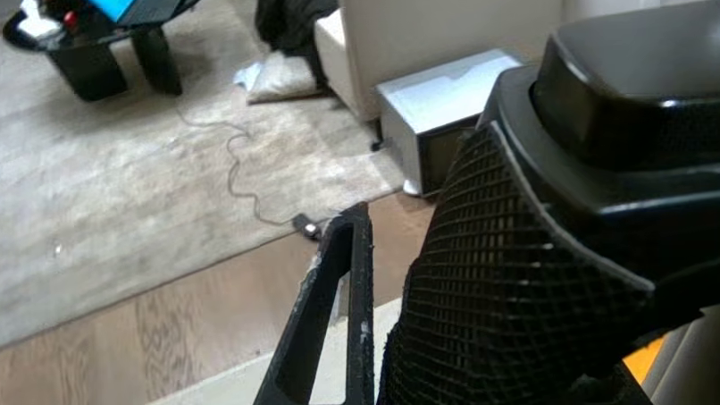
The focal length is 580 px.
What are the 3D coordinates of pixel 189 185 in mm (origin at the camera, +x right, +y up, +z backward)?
(-625, 60, -2154)

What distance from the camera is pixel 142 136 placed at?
8.181 ft

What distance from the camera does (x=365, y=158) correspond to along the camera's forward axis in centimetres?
206.7

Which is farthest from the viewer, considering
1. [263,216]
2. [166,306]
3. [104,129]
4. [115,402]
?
[104,129]

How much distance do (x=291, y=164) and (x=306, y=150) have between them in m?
0.091

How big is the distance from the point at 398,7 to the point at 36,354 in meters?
1.479

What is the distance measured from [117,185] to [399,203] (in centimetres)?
114.0

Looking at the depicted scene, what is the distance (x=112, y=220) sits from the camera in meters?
2.086

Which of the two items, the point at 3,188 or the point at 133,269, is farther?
the point at 3,188

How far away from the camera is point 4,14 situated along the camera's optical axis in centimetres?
396.1

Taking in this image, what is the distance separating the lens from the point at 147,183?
7.279ft

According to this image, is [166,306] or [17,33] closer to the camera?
[166,306]

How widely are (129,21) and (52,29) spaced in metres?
0.331

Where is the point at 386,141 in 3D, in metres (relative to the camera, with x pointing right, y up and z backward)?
(0.092, 0.205, -1.997)

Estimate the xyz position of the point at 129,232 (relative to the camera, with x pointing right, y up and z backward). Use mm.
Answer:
(-795, -107, -2014)

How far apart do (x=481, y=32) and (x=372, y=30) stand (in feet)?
1.273

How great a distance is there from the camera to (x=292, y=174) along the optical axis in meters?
2.088

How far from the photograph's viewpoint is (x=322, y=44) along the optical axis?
2079 mm

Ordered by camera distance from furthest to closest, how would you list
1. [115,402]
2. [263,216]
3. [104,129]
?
[104,129], [263,216], [115,402]

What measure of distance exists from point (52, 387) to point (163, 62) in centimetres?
156.6

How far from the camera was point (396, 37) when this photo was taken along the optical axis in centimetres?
181.9

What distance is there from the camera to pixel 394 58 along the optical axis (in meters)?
1.857

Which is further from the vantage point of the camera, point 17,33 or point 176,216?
point 17,33
